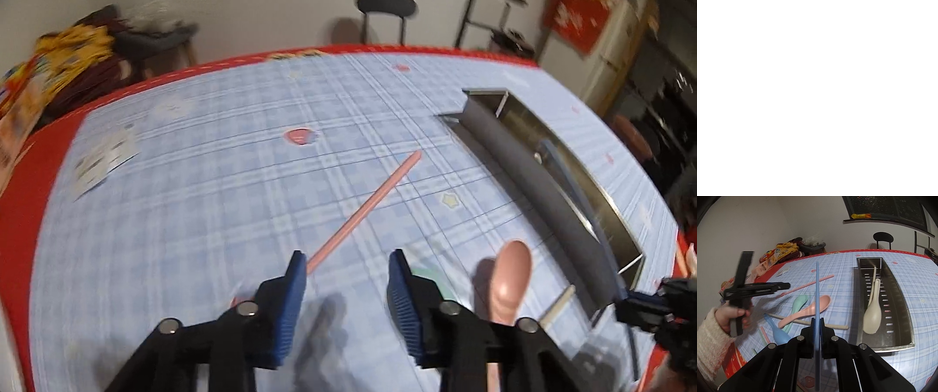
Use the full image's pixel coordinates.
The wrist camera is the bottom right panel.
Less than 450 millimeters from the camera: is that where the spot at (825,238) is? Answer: no
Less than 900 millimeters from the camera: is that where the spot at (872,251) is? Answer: yes
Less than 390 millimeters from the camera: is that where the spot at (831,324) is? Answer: yes
